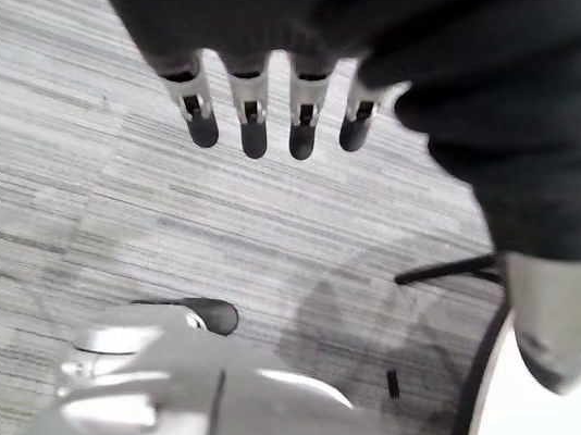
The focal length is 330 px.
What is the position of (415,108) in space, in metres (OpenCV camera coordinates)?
(0.025, -0.022, 0.066)

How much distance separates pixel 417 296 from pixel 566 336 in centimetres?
65.2

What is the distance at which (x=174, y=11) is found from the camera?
0.207ft

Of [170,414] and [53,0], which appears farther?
[53,0]

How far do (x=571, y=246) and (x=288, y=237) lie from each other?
57.7 centimetres

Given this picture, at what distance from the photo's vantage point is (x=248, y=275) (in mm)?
588

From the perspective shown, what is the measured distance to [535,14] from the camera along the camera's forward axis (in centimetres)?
4.2

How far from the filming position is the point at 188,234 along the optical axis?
580mm

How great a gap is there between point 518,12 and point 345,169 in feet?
2.220

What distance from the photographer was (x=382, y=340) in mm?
621

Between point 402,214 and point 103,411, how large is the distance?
0.653 metres

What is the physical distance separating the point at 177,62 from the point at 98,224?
1.794 ft

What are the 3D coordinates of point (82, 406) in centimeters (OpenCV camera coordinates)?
(-10.9, 9.9, 16.9)

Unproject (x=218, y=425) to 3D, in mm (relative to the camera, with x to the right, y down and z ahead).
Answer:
(-36, 103, 159)

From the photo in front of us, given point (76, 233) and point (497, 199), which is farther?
point (76, 233)

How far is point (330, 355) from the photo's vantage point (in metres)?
0.588

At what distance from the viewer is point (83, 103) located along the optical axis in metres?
0.591

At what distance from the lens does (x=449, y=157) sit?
0.067 meters

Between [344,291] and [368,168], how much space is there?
27.9 cm

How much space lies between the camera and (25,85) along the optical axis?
1.880 feet

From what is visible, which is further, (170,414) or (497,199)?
(170,414)

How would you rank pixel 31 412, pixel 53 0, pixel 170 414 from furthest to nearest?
pixel 53 0 → pixel 31 412 → pixel 170 414

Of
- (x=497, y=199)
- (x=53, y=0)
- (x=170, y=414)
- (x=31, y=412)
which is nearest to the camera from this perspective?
(x=497, y=199)
